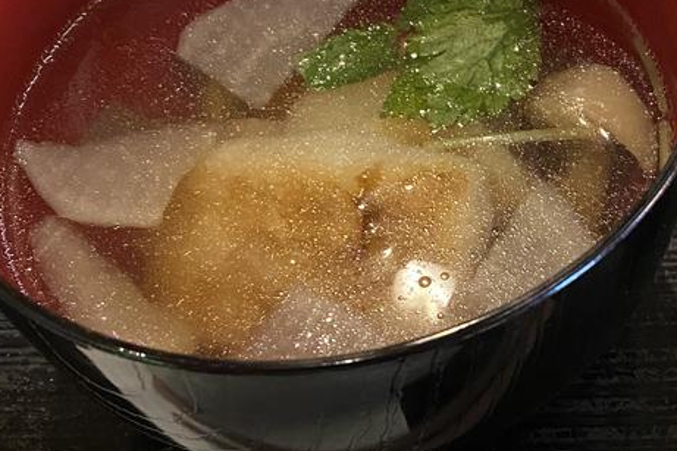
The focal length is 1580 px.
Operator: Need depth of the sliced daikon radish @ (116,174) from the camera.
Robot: 29.3 centimetres
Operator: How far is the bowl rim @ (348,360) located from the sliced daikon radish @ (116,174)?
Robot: 9.7 centimetres
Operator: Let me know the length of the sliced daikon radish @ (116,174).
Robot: 3.4 centimetres
